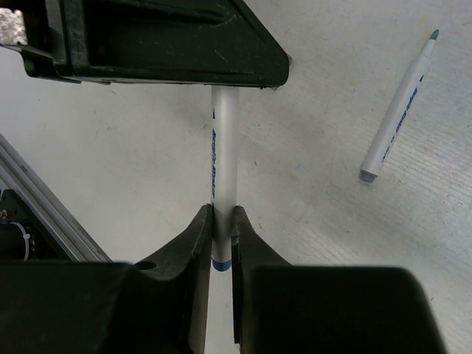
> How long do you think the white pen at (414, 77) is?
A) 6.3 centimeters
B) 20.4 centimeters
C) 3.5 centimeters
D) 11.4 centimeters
D
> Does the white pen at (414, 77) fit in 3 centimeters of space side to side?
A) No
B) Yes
B
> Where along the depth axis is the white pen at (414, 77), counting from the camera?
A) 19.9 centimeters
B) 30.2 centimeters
A
